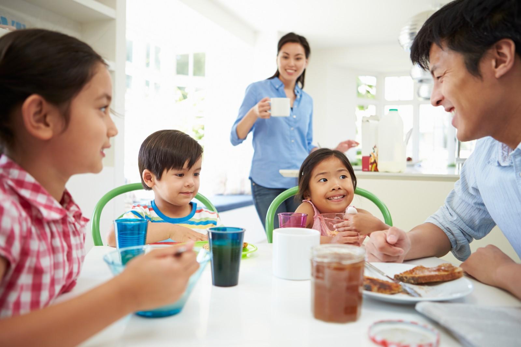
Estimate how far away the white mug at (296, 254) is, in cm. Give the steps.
Edges: (296, 227), (296, 280)
Physical span ≈ 10.9 cm
Span in the image = 280 - 227 = 53 px
Focal length ≈ 410 px
Distance = focal length × physical span / span in the image = 410 × 10.9 / 53 = 84.3 cm
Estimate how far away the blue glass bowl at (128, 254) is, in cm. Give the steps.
Edges: (103, 259), (210, 259)
Physical span ≈ 16.5 cm
Span in the image = 210 - 103 = 107 px
Distance = focal length × physical span / span in the image = 410 × 16.5 / 107 = 63.2 cm
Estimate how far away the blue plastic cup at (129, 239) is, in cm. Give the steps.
Edges: (125, 218), (125, 266)
Physical span ≈ 10.9 cm
Span in the image = 266 - 218 = 48 px
Distance = focal length × physical span / span in the image = 410 × 10.9 / 48 = 93.1 cm
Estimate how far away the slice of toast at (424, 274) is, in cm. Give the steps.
Edges: (394, 278), (463, 271)
Physical span ≈ 13.6 cm
Span in the image = √((463 - 394)² + (278 - 271)²) = 69 px
Distance = focal length × physical span / span in the image = 410 × 13.6 / 69 = 80.8 cm
